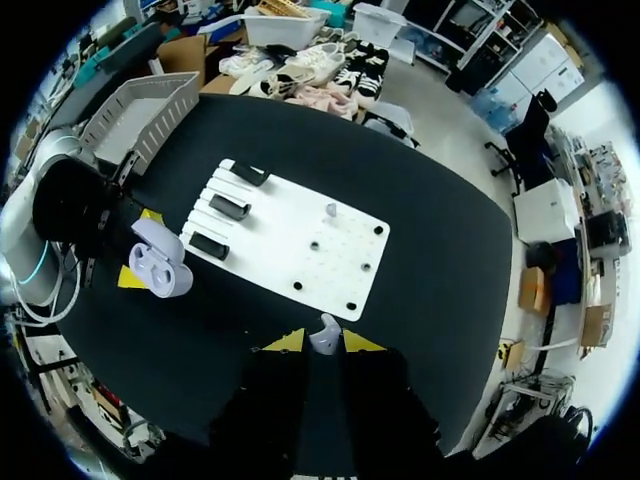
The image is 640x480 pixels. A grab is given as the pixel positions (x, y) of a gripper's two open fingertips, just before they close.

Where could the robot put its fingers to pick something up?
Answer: [[244, 189], [258, 167]]

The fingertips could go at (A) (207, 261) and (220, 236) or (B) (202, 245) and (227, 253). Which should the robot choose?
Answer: A

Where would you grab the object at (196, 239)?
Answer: [[208, 262], [219, 235]]

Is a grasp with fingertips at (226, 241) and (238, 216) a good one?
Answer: No

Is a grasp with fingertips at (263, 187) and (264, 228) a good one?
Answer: No

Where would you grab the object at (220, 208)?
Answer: [[226, 224], [238, 199]]

